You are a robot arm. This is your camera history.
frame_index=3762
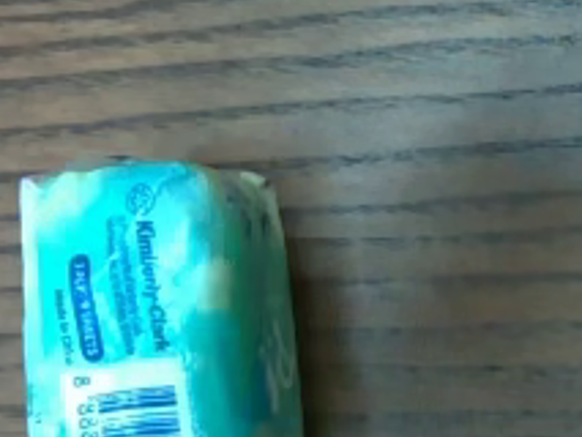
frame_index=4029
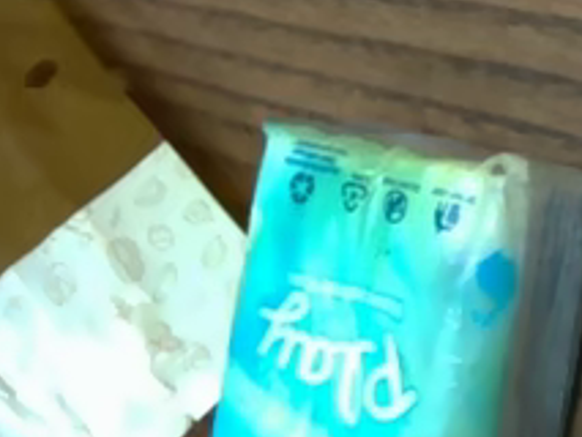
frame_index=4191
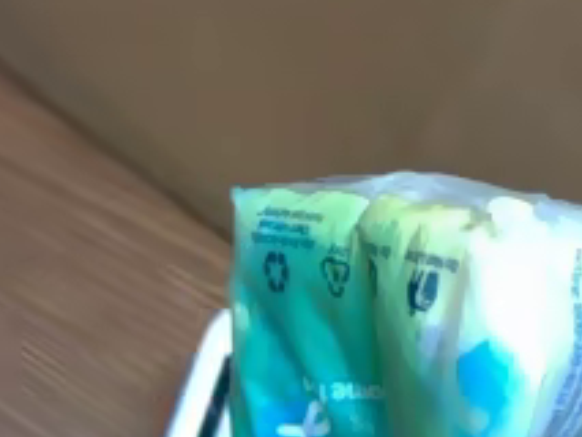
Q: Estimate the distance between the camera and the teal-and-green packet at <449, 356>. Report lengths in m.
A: 0.081 meters or so.
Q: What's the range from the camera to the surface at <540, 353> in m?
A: I'd estimate 0.081 meters.
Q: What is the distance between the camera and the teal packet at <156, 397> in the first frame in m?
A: 0.125 meters from the camera.
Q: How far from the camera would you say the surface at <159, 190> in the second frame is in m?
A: The depth is 0.172 meters.
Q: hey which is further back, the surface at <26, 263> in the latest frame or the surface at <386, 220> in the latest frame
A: Looks like the surface at <26, 263> in the latest frame.
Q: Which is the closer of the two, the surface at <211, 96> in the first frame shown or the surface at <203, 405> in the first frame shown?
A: That would be the surface at <203, 405> in the first frame shown.
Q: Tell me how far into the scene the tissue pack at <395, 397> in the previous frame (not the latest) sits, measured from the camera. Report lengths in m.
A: The camera is 0.119 meters from the tissue pack at <395, 397> in the previous frame (not the latest).
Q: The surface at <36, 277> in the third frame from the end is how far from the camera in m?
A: I'd estimate 0.127 meters.
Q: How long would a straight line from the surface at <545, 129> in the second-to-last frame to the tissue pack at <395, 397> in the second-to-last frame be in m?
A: Around 0.050 meters.
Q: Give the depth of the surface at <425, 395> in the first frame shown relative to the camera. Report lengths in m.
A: About 0.165 meters from the camera.
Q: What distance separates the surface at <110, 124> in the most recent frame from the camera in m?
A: About 0.447 meters.
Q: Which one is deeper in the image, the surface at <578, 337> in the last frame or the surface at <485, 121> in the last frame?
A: The surface at <485, 121> in the last frame is farther.
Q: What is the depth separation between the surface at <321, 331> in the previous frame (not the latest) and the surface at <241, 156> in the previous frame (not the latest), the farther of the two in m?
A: Approximately 0.053 meters.
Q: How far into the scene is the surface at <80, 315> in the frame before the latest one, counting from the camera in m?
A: 0.170 meters from the camera.
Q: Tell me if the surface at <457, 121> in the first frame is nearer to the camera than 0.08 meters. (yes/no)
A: No
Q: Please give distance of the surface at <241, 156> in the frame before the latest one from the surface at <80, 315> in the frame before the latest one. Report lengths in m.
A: Around 0.042 meters.
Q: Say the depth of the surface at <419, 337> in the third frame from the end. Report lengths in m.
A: That's 0.165 meters.
